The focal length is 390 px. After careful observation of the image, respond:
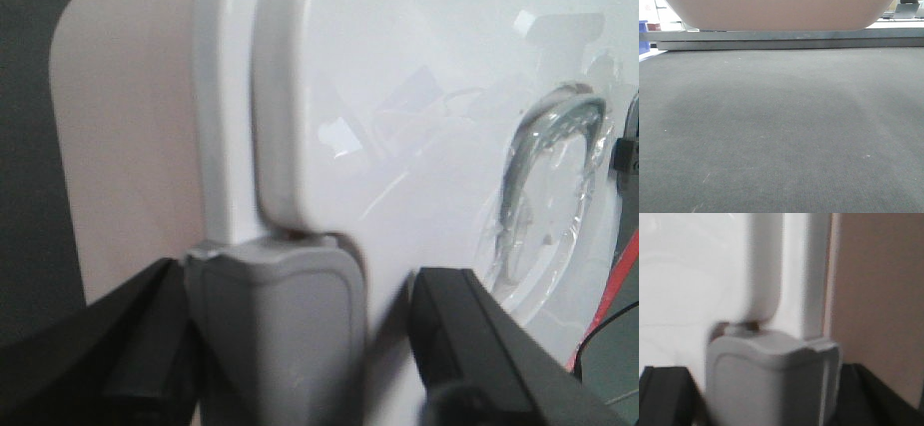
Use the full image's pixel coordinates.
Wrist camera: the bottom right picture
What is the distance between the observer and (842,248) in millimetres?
92

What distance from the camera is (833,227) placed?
0.289 feet

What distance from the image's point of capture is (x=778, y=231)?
0.291ft

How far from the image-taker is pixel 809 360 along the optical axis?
3.42 inches

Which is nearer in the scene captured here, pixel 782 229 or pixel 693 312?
pixel 782 229

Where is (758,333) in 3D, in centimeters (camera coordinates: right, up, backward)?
(-0.6, -0.3, -9.6)

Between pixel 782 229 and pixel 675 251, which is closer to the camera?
pixel 782 229

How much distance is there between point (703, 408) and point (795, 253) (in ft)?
0.17

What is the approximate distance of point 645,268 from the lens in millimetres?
126

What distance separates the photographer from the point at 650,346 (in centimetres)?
14.2

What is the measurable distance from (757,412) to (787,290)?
0.03m

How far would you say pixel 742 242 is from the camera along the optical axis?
0.290 ft

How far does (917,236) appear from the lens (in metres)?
0.11

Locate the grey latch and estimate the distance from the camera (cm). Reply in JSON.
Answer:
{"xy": [768, 416], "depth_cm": 9.0}

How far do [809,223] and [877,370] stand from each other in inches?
2.20

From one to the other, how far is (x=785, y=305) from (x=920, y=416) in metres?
0.04

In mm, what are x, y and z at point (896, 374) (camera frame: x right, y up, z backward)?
(36, -17, -131)
